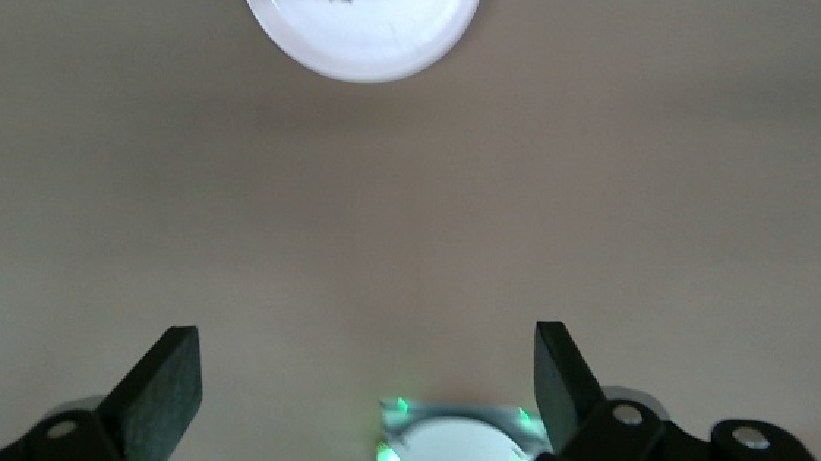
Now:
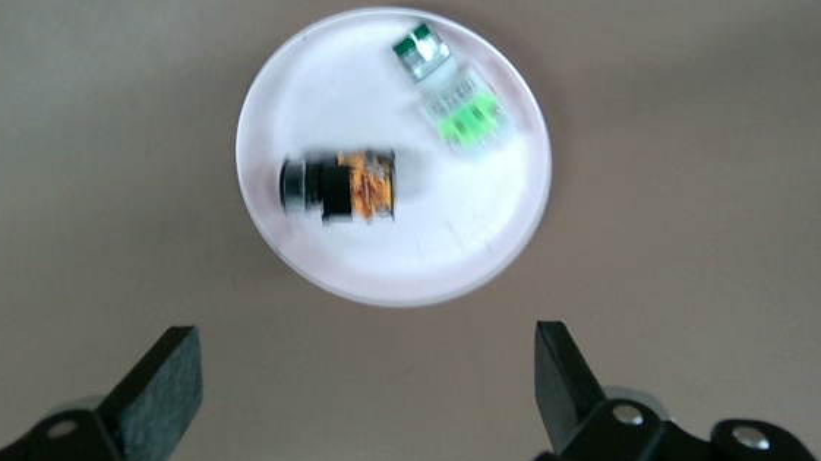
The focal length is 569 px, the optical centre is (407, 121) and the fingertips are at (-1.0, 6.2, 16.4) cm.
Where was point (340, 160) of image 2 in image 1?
out of view
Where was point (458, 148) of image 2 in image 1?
out of view
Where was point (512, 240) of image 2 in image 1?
[434, 47]
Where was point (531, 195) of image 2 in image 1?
[459, 14]
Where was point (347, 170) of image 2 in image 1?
out of view
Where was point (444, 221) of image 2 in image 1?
[387, 19]
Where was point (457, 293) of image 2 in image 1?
[382, 79]
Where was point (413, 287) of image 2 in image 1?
[351, 66]
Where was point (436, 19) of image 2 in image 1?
out of view
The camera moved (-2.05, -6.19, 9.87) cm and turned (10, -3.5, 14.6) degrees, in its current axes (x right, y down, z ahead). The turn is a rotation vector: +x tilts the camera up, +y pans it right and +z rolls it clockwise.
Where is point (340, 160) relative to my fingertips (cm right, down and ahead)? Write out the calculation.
In image 1: out of view, so can't triangulate
Depth by eye ~ 33.8 cm
Right of the camera = (x - centre x) * depth / focal length = (340 - 407) * 33.8 / 569 = -4.0 cm
Down from the camera = (y - centre y) * depth / focal length = (160 - 121) * 33.8 / 569 = 2.3 cm
Offset = (right, down, depth) - fingertips = (-4.0, 2.3, 33.8) - (-1.0, 6.2, 16.4) = (-3.0, -3.9, 17.4) cm
Between the fingers? no
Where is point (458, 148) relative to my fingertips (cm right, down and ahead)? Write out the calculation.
In image 1: out of view, so can't triangulate
Depth by eye ~ 31.7 cm
Right of the camera = (x - centre x) * depth / focal length = (458 - 407) * 31.7 / 569 = 2.8 cm
Down from the camera = (y - centre y) * depth / focal length = (148 - 121) * 31.7 / 569 = 1.5 cm
Offset = (right, down, depth) - fingertips = (2.8, 1.5, 31.7) - (-1.0, 6.2, 16.4) = (3.8, -4.7, 15.3) cm
Between the fingers? no
